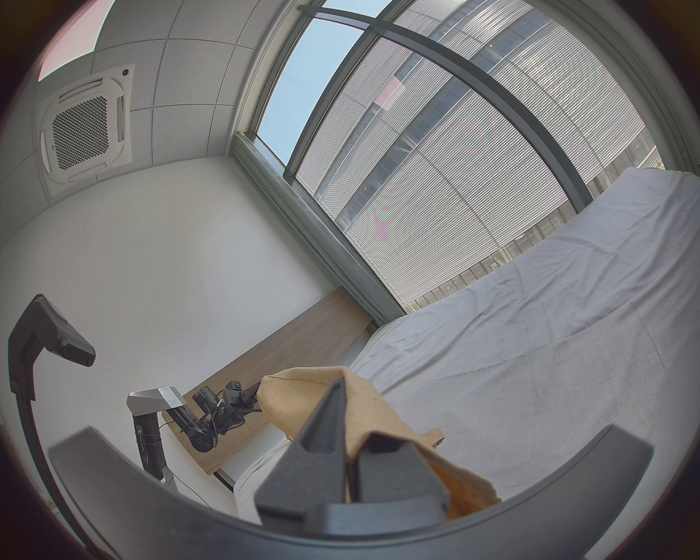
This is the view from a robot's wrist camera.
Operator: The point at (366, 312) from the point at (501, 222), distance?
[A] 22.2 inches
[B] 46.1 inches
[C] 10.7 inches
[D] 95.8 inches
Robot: B
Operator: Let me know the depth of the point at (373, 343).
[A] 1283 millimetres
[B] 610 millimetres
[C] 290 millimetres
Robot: A
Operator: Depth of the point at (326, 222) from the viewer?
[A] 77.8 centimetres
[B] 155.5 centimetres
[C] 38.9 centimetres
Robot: B
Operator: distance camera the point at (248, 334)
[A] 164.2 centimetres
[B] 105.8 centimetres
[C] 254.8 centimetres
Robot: B
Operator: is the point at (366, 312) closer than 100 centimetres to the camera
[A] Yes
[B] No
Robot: B
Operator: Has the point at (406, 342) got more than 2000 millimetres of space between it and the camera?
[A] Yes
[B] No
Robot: B
